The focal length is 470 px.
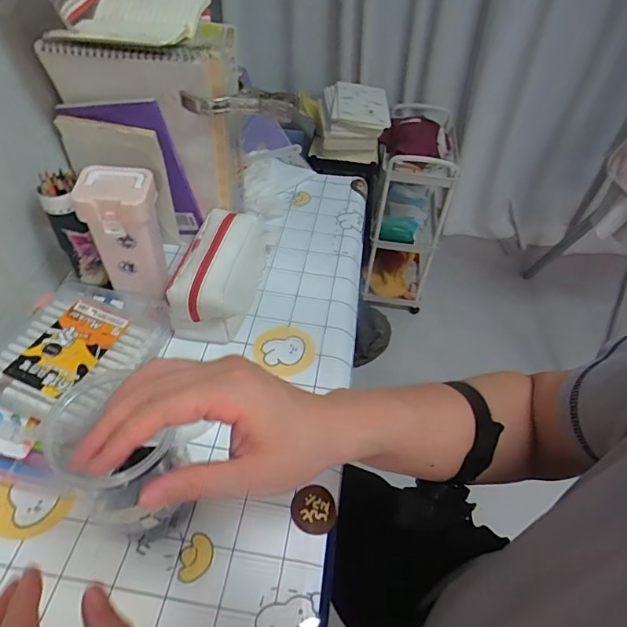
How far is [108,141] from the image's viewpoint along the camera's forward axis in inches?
24.26

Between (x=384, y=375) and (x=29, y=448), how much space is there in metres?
1.768

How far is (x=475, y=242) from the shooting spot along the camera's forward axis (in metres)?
1.943

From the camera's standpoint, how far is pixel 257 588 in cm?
43.4

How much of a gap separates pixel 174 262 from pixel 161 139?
19.8 cm

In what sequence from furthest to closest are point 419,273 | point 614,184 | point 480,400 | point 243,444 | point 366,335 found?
1. point 419,273
2. point 614,184
3. point 366,335
4. point 480,400
5. point 243,444

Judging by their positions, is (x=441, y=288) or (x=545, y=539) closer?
(x=545, y=539)

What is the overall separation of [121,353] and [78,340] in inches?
2.06

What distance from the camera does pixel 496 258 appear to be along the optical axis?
1.986m

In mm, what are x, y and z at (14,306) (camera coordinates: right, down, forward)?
(-376, -8, 594)

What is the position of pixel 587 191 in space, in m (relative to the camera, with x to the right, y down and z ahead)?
(1.070, -0.477, 1.846)

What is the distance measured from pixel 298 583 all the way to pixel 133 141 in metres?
0.550

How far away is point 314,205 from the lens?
2.779 ft

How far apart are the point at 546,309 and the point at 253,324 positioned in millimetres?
1814

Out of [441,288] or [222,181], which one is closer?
[222,181]

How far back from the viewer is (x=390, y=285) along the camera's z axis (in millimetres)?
1754

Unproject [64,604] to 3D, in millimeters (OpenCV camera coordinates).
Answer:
(-218, 255, 414)

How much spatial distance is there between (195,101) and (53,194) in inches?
8.05

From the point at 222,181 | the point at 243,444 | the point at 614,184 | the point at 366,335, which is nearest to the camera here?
the point at 243,444

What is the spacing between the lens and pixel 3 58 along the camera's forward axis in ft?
1.675

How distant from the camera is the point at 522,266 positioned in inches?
78.84

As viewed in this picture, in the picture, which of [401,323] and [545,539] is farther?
[401,323]

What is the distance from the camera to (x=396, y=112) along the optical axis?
5.240 ft
